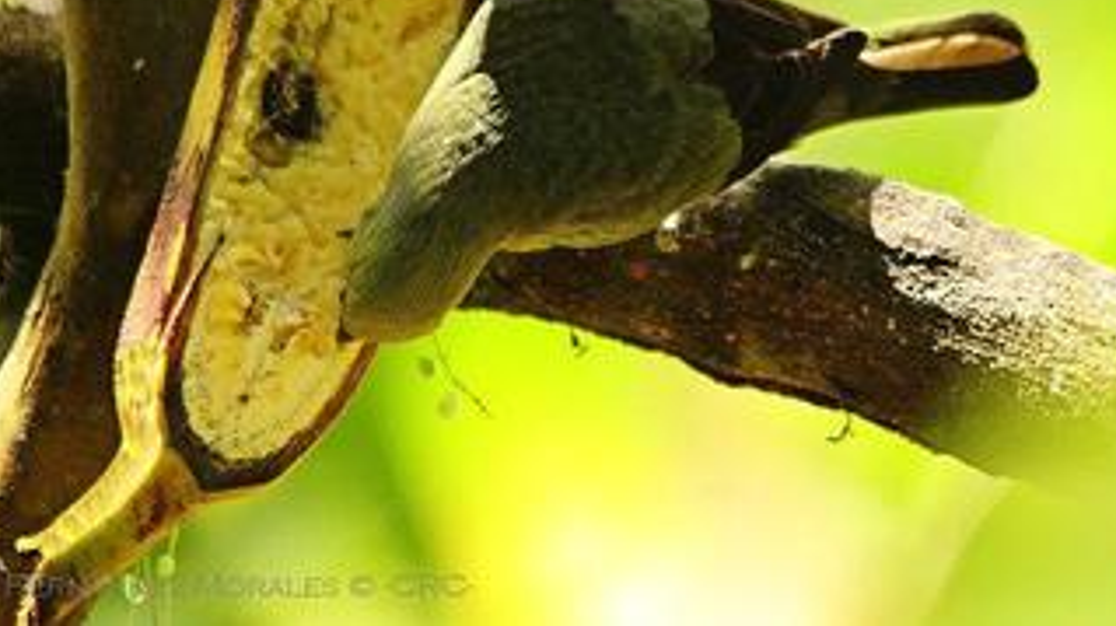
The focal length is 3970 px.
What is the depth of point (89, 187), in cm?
80.4
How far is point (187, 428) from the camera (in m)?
0.76
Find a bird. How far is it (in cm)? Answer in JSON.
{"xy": [627, 117], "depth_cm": 80.1}
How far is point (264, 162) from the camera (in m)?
0.81
